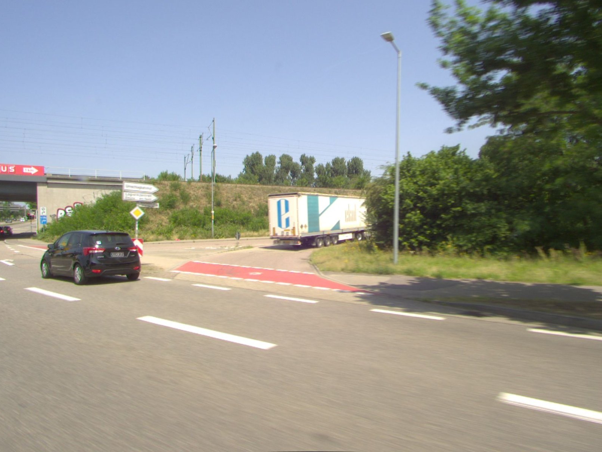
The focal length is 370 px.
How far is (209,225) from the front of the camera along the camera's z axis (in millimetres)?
39082

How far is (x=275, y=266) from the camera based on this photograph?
17606 mm

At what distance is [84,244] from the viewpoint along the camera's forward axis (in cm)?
1138

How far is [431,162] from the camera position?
1968 cm

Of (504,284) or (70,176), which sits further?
(70,176)

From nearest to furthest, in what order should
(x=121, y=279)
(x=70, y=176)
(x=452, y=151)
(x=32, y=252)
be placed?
(x=121, y=279)
(x=452, y=151)
(x=32, y=252)
(x=70, y=176)

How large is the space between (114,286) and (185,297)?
300 centimetres

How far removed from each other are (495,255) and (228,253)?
49.7 ft

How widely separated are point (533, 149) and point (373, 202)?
10880 millimetres

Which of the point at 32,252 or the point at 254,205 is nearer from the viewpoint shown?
the point at 32,252

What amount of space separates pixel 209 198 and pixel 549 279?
3940 cm

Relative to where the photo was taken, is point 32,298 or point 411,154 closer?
point 32,298

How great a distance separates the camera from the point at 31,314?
23.0ft

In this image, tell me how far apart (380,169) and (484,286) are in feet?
45.4

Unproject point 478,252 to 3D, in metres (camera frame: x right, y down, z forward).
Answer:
(8.10, 1.16, 16.56)

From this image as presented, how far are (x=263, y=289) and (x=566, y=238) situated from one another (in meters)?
13.6

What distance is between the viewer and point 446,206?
17.6 metres

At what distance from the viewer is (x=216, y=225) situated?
134ft

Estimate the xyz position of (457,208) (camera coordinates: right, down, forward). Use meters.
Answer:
(7.47, -0.78, 17.42)

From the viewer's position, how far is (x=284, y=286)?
11242mm

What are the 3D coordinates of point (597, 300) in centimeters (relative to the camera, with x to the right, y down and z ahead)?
(661, 159, 802)

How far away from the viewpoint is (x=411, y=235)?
60.8ft

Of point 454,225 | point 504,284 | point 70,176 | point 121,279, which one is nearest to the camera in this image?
point 504,284
